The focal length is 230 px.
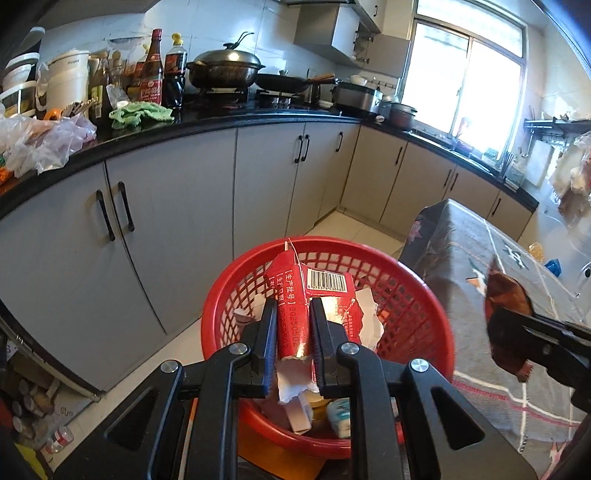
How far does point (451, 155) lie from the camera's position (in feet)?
3.724

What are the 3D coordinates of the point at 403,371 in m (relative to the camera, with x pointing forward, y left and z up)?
(0.066, -0.040, -0.046)

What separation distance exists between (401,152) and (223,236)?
4.181ft

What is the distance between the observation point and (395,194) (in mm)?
1492

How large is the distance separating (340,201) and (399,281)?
1.629m

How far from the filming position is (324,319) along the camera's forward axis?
0.100 m

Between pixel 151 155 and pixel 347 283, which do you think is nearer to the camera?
pixel 347 283

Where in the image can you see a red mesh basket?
(414, 318)

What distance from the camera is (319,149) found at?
3.565ft

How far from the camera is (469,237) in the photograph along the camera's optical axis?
335 millimetres

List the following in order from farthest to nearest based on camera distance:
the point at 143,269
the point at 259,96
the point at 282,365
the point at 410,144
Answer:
the point at 410,144, the point at 259,96, the point at 143,269, the point at 282,365

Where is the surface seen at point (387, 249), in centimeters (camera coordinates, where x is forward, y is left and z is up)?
(152.4, -66.7, -2.8)

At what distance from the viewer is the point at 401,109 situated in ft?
4.655

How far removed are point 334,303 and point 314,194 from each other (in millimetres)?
1213

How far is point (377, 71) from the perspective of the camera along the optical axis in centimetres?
148.9

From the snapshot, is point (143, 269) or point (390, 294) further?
point (143, 269)

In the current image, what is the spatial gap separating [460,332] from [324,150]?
1137mm

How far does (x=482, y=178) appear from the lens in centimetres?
105.2
